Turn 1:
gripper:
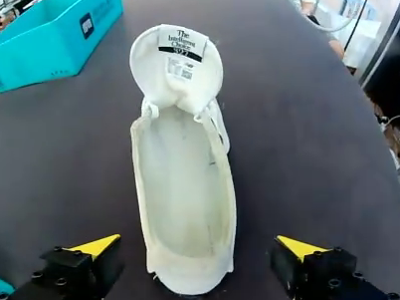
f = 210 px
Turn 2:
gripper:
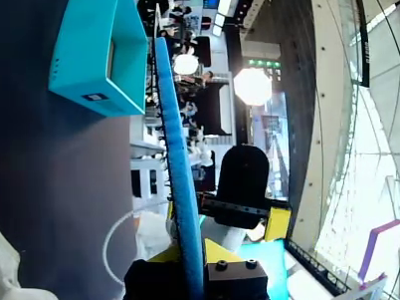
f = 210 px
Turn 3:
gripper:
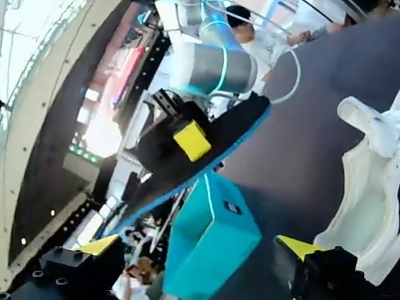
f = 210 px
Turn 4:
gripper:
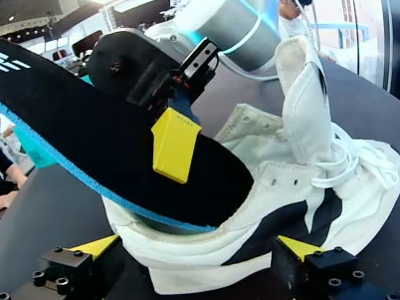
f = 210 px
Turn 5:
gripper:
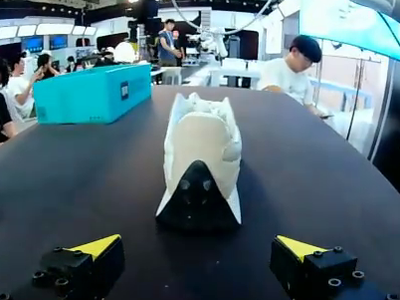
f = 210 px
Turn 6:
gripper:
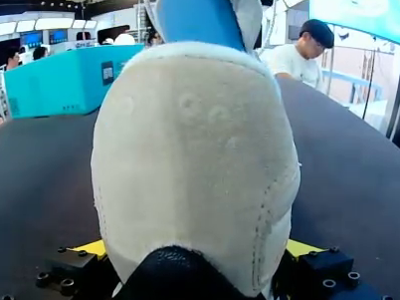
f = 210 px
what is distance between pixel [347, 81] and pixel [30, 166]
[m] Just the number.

2.459

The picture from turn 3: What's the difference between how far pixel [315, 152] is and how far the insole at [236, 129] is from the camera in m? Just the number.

0.249

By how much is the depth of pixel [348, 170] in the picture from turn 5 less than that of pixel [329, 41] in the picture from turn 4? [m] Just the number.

1.992

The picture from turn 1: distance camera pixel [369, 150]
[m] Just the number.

0.295

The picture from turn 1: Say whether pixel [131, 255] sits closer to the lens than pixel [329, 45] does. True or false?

true

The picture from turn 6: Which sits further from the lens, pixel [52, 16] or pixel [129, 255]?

pixel [52, 16]

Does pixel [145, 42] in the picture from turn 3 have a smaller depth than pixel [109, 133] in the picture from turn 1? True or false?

false

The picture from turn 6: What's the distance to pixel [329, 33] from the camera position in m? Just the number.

0.993

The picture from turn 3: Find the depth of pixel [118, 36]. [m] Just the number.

5.576

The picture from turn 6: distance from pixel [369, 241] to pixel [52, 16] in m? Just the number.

7.524

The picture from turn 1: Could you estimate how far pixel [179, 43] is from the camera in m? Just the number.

0.141

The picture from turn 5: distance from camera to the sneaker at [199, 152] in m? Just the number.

0.178

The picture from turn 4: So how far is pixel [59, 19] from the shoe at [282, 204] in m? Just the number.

7.929

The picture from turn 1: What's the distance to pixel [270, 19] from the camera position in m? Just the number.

0.539

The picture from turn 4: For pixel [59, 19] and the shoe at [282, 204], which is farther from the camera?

pixel [59, 19]

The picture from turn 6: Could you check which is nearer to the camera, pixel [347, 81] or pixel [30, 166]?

pixel [30, 166]

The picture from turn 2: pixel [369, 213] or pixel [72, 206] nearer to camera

pixel [72, 206]

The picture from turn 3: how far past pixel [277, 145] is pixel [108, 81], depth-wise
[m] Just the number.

5.222

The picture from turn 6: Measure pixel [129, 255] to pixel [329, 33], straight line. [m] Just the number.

1.470

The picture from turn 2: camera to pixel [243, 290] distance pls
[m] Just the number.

0.062

